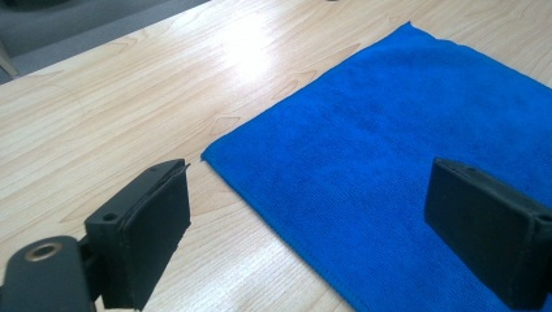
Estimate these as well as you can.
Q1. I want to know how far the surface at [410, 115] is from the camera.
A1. 259 millimetres.

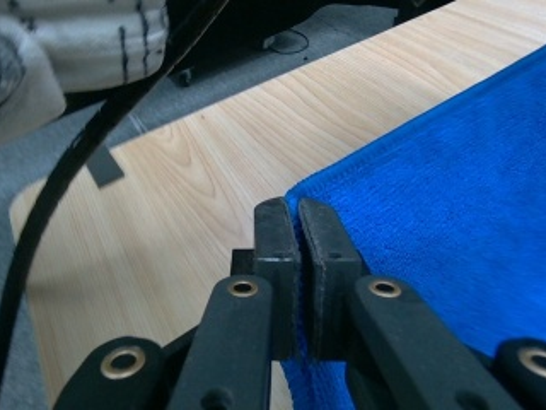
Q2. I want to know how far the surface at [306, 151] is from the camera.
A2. 279 millimetres.

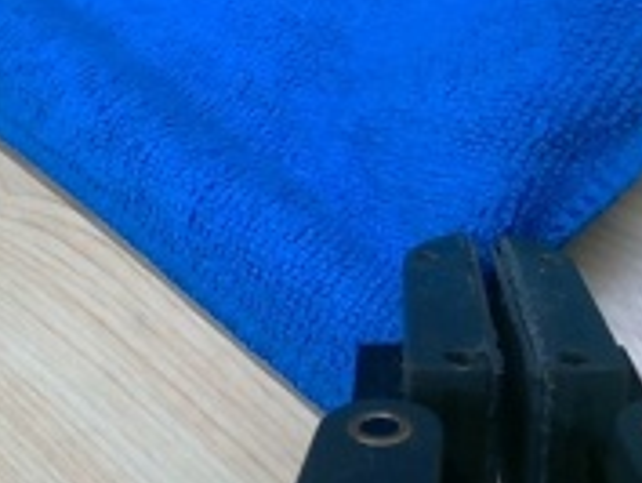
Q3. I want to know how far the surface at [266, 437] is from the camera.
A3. 130 millimetres.

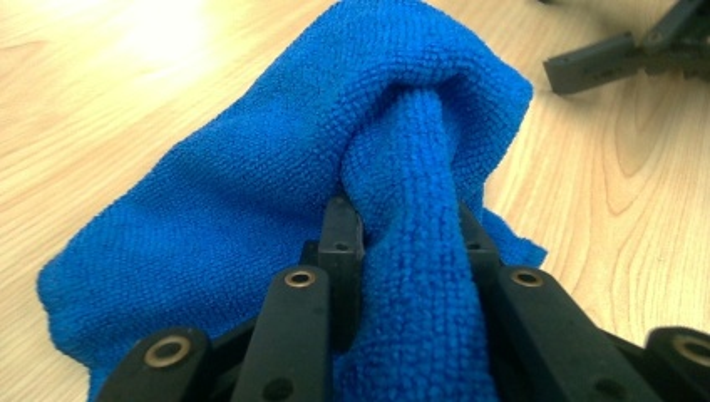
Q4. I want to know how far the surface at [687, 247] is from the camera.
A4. 171 millimetres.

